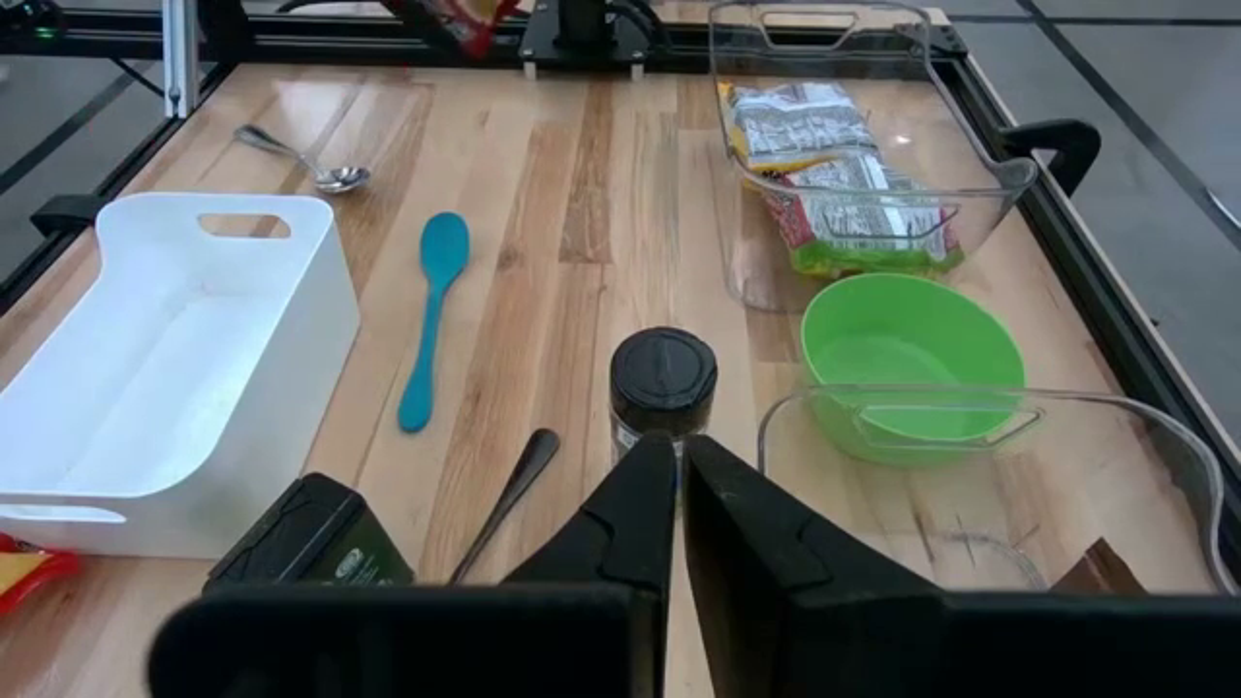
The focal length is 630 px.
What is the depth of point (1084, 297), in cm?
42.5
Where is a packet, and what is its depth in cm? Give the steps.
Position in the image: (867, 233)
Opposite edges: (776, 220), (946, 210)
Size in pixels = √((946 - 776)² + (220 - 210)²) = 170 px
True size ≈ 10.5 cm
Depth = focal length · true size / size in pixels = 630 · 10.5 / 170 = 38.9 cm
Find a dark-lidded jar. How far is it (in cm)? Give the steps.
Position in the image: (666, 371)
Opposite edges: (611, 394), (712, 394)
Size in pixels = 712 - 611 = 101 px
True size ≈ 4.0 cm
Depth = focal length · true size / size in pixels = 630 · 4.0 / 101 = 25.0 cm
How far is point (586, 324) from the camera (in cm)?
41.6
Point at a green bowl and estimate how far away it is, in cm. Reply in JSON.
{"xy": [894, 330], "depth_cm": 39.6}
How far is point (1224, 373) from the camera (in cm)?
156.0
